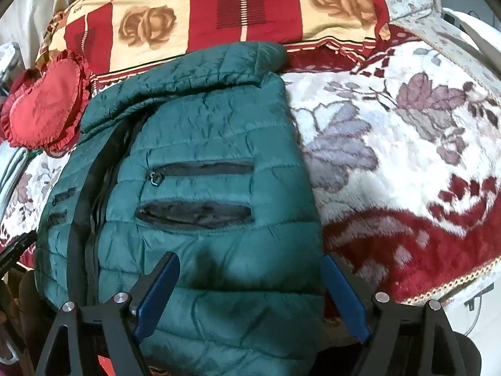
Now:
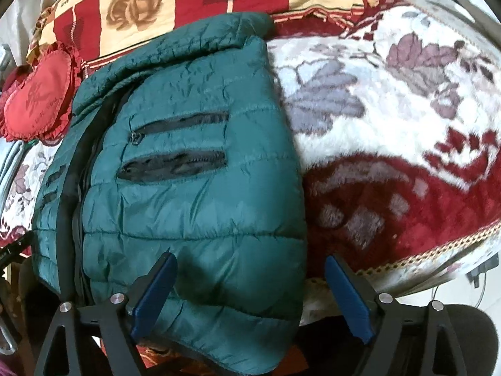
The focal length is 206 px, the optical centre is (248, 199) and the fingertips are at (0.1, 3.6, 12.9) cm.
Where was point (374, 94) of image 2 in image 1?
[386, 144]
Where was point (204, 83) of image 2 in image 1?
[225, 125]
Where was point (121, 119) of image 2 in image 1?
[136, 151]
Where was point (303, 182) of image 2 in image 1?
[323, 242]
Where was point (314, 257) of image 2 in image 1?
[329, 304]
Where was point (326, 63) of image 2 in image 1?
[341, 107]
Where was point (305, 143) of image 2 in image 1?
[324, 198]
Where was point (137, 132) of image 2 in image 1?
[156, 172]
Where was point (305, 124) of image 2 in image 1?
[323, 178]
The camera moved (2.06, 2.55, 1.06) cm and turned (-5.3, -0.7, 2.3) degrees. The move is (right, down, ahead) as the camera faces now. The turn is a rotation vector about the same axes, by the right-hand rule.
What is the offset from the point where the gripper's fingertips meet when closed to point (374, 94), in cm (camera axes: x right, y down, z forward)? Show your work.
In image 1: (386, 144)
Lens distortion: too large to triangulate
Depth by eye ~ 16.6 cm
Right of the camera ~ 13.3 cm
Down from the camera ~ -11.1 cm
From the fingertips = (right, down, depth) - fingertips = (13.3, -11.1, 16.6) - (0.1, 3.6, 12.9) = (13.2, -14.7, 3.7) cm
Between the fingers? no
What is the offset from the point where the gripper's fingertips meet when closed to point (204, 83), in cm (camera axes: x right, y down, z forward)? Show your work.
In image 1: (225, 125)
Lens distortion: too large to triangulate
Depth by eye ~ 18.5 cm
Right of the camera ~ -4.5 cm
Down from the camera ~ -12.1 cm
From the fingertips = (right, down, depth) - fingertips = (-4.5, -12.1, 18.5) - (0.1, 3.6, 12.9) = (-4.6, -15.7, 5.6) cm
Between the fingers? no
